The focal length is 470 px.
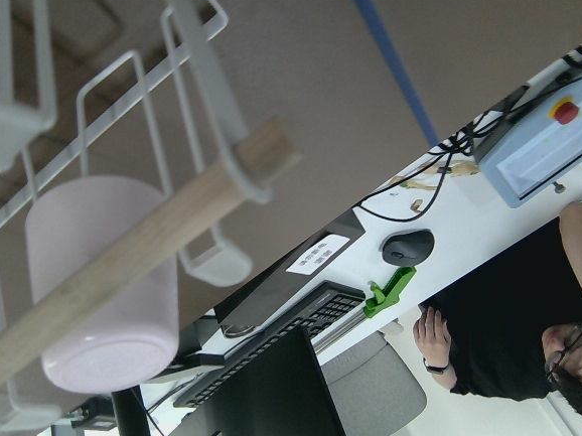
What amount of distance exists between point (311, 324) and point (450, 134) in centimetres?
55.2

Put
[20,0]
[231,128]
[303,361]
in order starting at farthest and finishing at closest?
[303,361], [20,0], [231,128]

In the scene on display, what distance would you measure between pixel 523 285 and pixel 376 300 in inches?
15.65

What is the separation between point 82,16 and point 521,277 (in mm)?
1116

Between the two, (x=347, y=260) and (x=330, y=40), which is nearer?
(x=330, y=40)

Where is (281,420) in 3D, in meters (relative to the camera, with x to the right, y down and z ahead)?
(-0.011, 0.241, 0.555)

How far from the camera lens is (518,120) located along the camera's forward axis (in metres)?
0.63

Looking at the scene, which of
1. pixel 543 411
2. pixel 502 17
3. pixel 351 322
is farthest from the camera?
pixel 543 411

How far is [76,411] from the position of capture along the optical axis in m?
0.79

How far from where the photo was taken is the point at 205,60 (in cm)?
14.8

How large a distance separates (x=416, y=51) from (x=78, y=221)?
0.887 feet

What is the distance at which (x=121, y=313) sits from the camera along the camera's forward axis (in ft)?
0.63

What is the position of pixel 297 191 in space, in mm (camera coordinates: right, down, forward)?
(6, -24, 425)

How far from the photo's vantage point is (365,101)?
368 mm

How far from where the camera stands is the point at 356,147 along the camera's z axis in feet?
1.34

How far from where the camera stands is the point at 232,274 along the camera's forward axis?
0.613 ft

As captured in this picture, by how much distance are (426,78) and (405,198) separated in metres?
0.35

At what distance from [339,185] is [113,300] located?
0.935ft

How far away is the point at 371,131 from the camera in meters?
0.40

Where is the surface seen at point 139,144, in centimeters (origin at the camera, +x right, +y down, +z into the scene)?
(-10.4, -5.0, 31.8)

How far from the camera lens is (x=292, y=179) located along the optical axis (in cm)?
40.8

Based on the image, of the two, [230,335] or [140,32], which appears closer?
[140,32]

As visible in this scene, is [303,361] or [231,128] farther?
[303,361]
